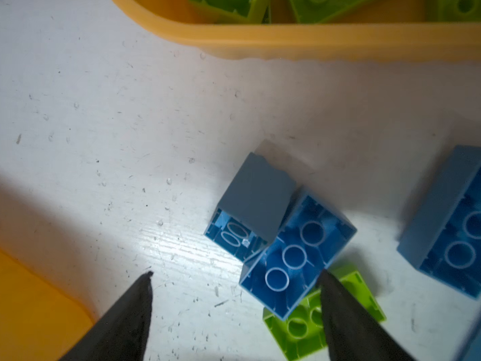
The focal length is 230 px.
Does the hand's line of travel pass the blue brick at pixel column 253, row 204 at a distance of 0.032 metres or less?
yep
In the picture from the camera on the wrist, what's the up/down difference between the green lego at pixel column 300, row 337 and the gripper's direction line? [meters] Count up as positive.
-0.069
Does the TCP fall short of the blue brick at pixel column 253, row 204 after 0.02 metres along its heading?
yep
need to line the fingers up with the blue lego at pixel column 280, row 274, which way, left or right?
right
How much more forward travel do the fingers need to be level with the green lego at pixel column 300, row 337? [meters]
0.015
